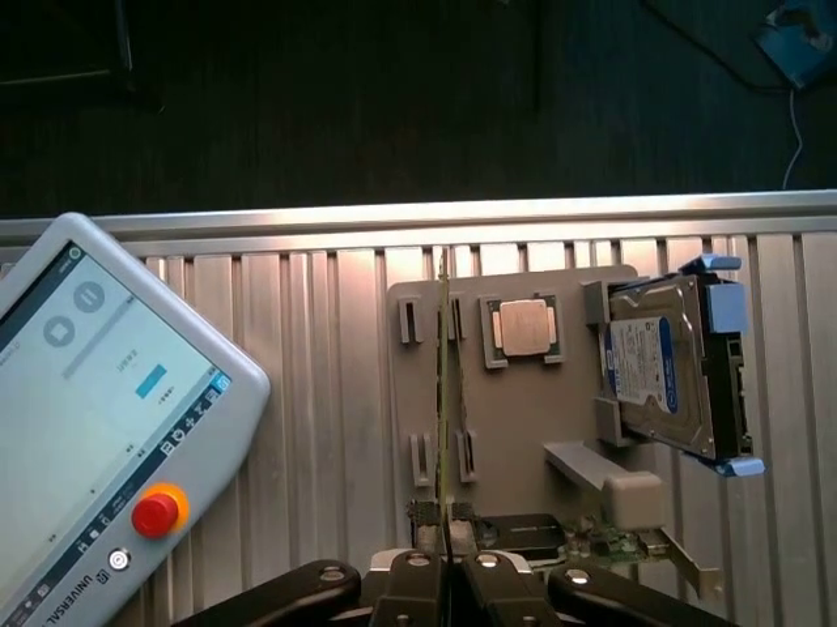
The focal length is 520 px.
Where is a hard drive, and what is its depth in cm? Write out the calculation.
Location: (672, 358)
Edge pixels: (671, 276), (679, 447)
Size in pixels = sqrt((679 - 671)**2 + (447 - 276)**2) = 171 px
Real size ~ 10.1 cm
Distance from the camera = focal length * real size / size in pixels = 520 * 10.1 / 171 = 30.7 cm
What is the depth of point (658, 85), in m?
1.341
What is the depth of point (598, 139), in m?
1.319
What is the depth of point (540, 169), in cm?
130.5
